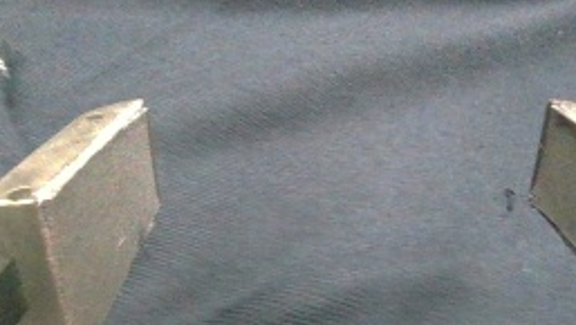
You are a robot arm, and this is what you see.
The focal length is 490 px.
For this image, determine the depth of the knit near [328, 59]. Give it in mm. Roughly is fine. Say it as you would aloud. two hundred eighteen millimetres
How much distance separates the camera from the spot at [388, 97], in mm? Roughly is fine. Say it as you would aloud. two hundred eight millimetres
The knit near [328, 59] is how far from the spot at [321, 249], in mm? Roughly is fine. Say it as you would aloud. ninety-eight millimetres
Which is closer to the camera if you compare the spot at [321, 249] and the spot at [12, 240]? the spot at [12, 240]
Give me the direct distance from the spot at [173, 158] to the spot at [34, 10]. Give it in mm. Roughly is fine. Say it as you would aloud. one hundred three millimetres
